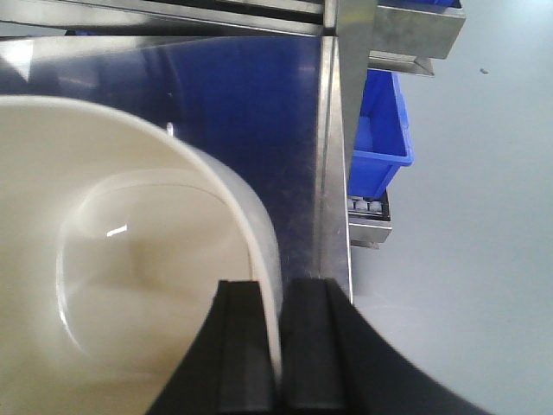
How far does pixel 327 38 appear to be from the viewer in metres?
0.550

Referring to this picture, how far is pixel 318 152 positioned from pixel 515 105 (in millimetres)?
1458

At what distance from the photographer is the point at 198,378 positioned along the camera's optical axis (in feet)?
0.246

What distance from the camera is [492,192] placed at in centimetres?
135.2

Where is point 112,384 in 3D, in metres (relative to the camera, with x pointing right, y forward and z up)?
(-0.064, 0.171, -0.075)

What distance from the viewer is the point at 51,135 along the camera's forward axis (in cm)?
13.9

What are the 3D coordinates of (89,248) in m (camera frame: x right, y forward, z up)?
(-0.079, 0.182, -0.023)

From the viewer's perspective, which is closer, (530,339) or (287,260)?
(287,260)

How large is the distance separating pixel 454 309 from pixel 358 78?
2.571 feet

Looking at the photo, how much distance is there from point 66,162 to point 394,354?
128 millimetres

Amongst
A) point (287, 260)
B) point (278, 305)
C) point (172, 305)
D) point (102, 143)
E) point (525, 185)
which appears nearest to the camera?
point (278, 305)

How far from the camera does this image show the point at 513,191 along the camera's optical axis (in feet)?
4.431

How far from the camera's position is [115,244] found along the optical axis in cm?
18.3

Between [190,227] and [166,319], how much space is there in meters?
0.039

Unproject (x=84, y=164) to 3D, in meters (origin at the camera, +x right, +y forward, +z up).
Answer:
(-0.070, 0.158, 0.010)

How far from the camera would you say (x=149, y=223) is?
181mm

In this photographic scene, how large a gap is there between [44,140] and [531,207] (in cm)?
144.6

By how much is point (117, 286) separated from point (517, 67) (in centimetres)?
194.9

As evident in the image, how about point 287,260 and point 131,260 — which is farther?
point 287,260

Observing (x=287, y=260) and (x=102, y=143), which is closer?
(x=102, y=143)

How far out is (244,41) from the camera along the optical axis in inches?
21.87

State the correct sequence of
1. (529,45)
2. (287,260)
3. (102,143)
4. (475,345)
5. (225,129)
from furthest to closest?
(529,45) → (475,345) → (225,129) → (287,260) → (102,143)

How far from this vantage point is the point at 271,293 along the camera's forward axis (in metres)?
0.099
